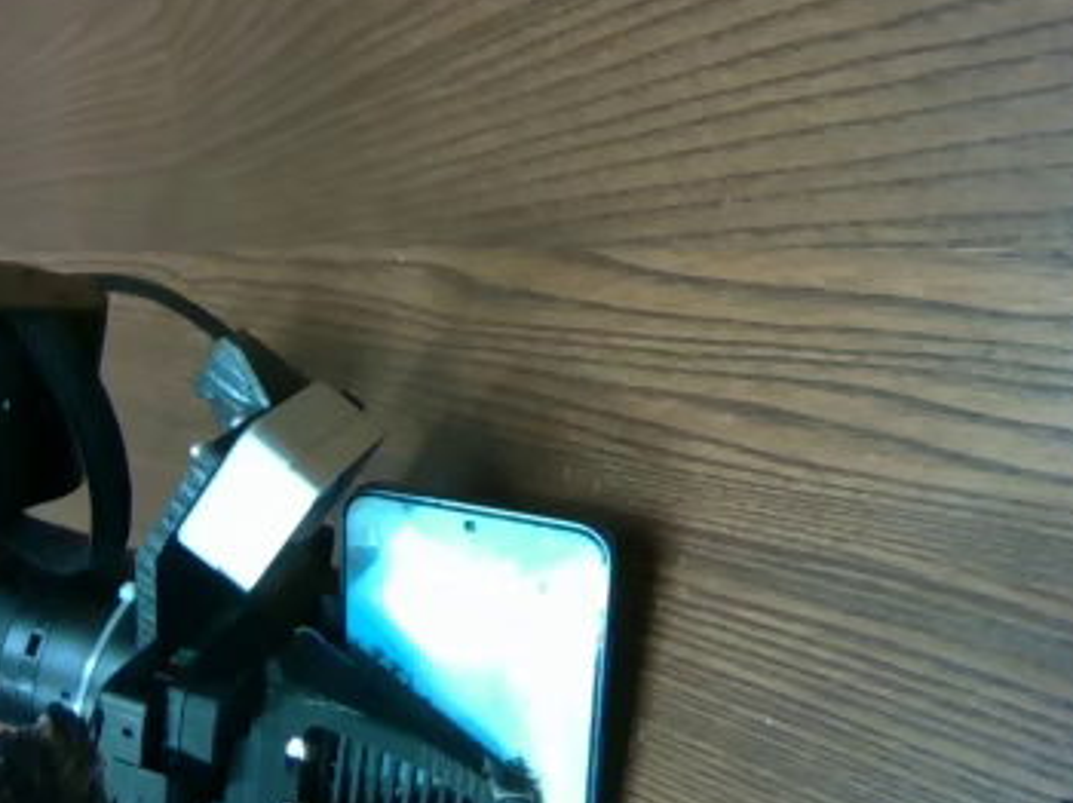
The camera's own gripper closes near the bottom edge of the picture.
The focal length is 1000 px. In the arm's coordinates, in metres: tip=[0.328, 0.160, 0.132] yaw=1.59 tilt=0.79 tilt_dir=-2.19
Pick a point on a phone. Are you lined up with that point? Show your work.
Phone: pixel (476, 580)
Spot straight below the gripper: (1053, 582)
Error right in the picture ≈ -0.139 m
Error up in the picture ≈ -0.010 m
Picture right, in the arm's axes = (cos(yaw), sin(yaw)) = (cos(1.59), sin(1.59)) = (-0.019, 1.000)
Picture up, in the arm's axes = (-sin(yaw), cos(yaw)) = (-1.000, -0.019)
Move = error right · picture right + error up · picture up = -0.139 · (-0.019, 1.000) + (-0.010) · (-1.000, -0.019) = (0.013, -0.139) m
New position = tip + move = (0.328, 0.160) + (0.013, -0.139) = (0.341, 0.021) m
Distance to move = √(0.013² + (-0.139)²) = 0.140 m
Lined up (within 0.02 m)? 0.140 ≥ 0.02, so no
